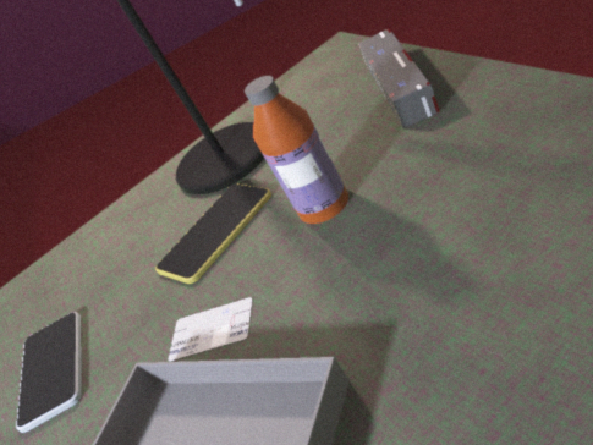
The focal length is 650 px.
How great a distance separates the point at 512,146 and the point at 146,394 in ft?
1.417

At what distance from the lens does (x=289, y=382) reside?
0.551m

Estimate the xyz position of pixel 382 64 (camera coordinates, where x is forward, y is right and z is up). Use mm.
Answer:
(820, 108, 198)

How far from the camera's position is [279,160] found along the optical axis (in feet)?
2.148

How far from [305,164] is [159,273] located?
0.223 metres

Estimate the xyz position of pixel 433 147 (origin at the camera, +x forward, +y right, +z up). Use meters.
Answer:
(0.713, 0.151, 0.083)

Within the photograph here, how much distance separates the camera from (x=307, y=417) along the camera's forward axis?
0.515m

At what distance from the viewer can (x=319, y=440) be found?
474 mm

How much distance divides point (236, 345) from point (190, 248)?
176 millimetres

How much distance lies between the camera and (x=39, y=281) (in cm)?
86.7

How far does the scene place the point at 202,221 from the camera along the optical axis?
0.789 meters

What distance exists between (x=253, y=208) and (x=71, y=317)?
238 mm

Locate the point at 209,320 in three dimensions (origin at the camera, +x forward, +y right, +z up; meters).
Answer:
(0.660, -0.086, -0.098)

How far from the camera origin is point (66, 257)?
884 millimetres

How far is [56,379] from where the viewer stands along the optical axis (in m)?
0.685

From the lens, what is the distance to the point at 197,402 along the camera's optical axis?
580 millimetres
